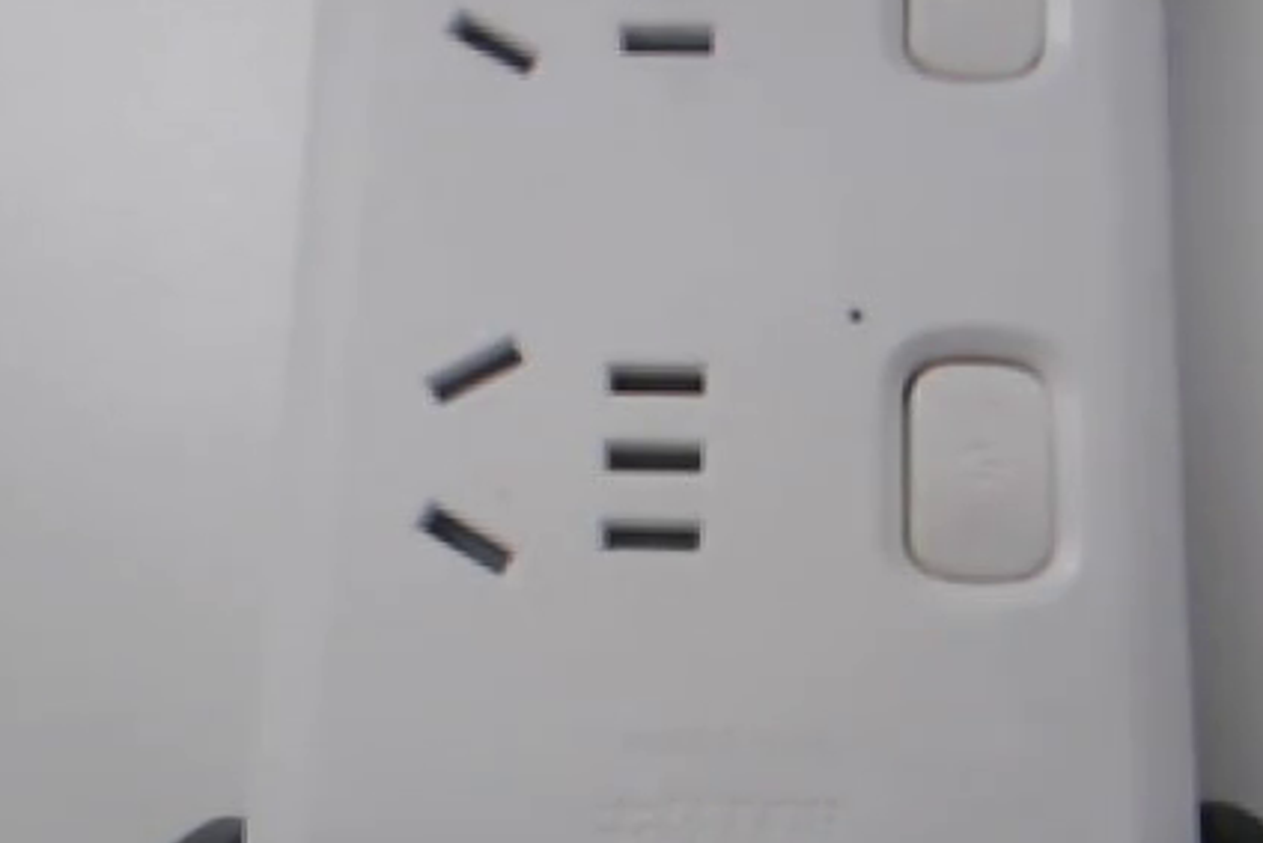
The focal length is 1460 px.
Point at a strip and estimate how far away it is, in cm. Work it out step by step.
Pixel: (710, 683)
Endpoints: (329, 546), (1184, 546)
Span in pixels = 1184 - 329 = 855 px
True span ≈ 6.5 cm
Depth = focal length · true span / span in pixels = 1460 · 6.5 / 855 = 11.1 cm
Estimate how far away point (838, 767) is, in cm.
10.5
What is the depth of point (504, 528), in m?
0.11
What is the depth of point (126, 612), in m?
0.14
